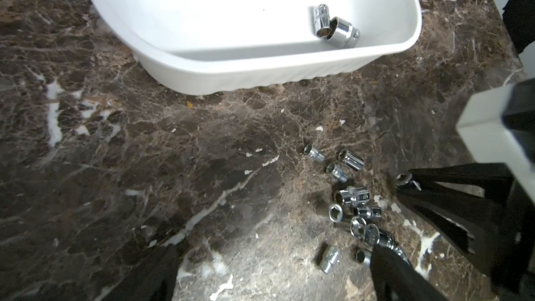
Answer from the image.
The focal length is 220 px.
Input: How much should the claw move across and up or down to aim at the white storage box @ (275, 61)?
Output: 0.2 centimeters left and 6.7 centimeters up
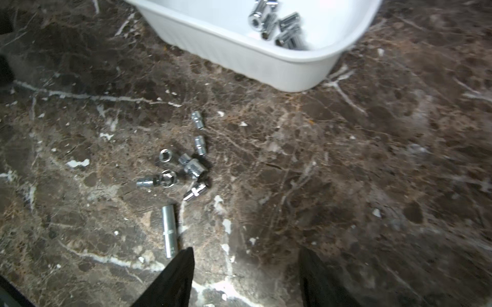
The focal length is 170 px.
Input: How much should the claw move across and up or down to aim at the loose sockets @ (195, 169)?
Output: 4.8 centimeters left and 0.2 centimeters up
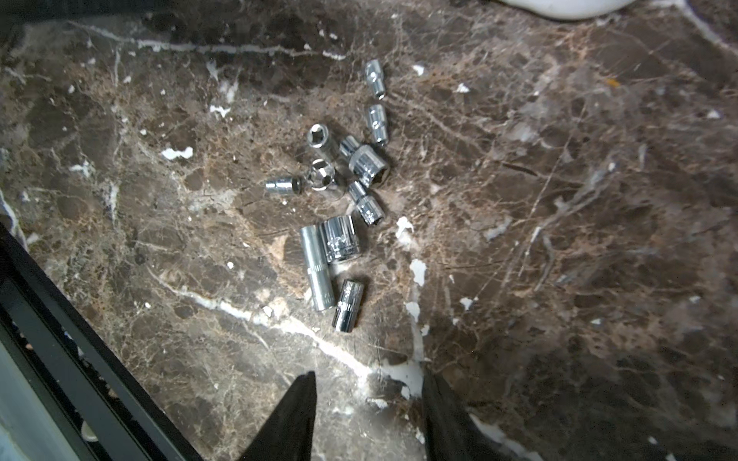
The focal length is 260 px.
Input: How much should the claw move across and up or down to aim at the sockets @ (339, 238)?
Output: 1.4 centimeters left and 2.7 centimeters up
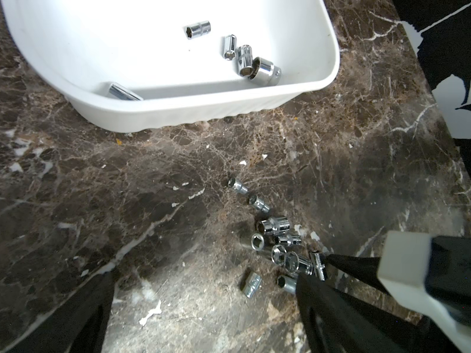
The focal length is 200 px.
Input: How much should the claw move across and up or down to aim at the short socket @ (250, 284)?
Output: 3.6 centimeters right and 6.9 centimeters down
